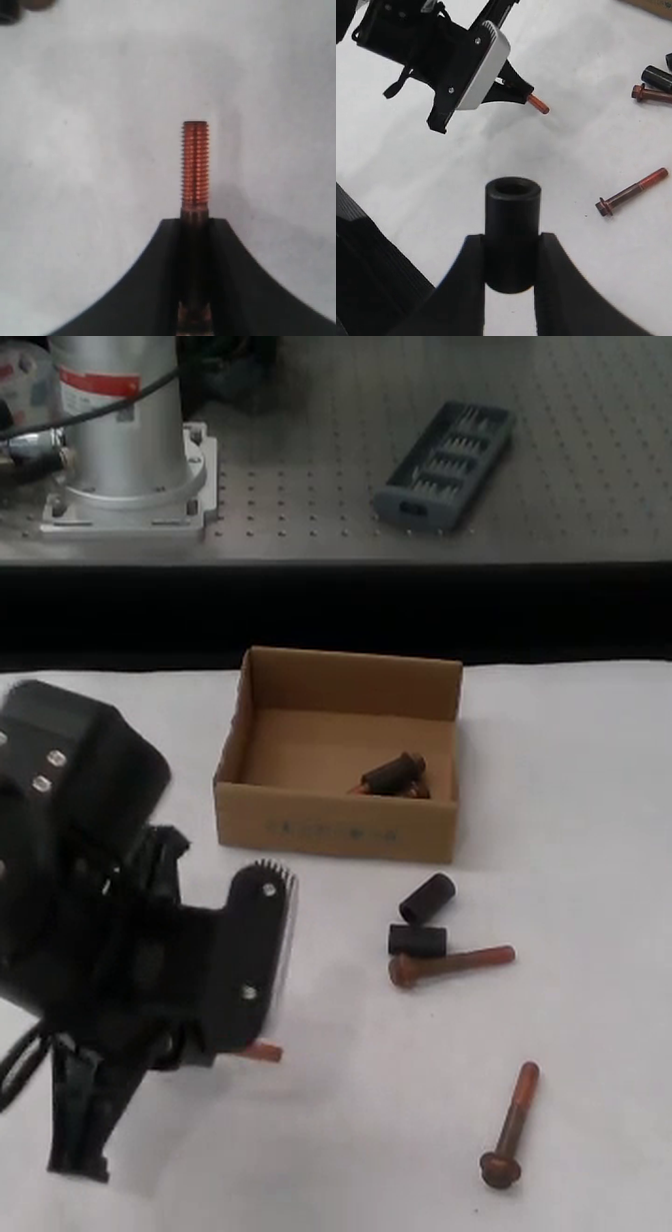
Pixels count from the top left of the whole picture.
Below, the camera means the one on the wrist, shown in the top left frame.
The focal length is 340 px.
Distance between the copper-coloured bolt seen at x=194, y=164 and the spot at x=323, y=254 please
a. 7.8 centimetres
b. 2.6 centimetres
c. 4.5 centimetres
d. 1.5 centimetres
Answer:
a.
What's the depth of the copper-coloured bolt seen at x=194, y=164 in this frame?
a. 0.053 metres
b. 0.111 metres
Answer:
b.
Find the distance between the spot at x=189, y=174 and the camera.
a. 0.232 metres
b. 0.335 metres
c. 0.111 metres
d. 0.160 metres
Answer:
c.
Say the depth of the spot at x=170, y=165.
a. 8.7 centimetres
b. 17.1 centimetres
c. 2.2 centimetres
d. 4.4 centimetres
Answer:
b.
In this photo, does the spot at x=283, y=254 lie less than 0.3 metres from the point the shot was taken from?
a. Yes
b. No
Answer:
a.
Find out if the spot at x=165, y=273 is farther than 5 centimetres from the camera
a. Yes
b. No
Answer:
a.
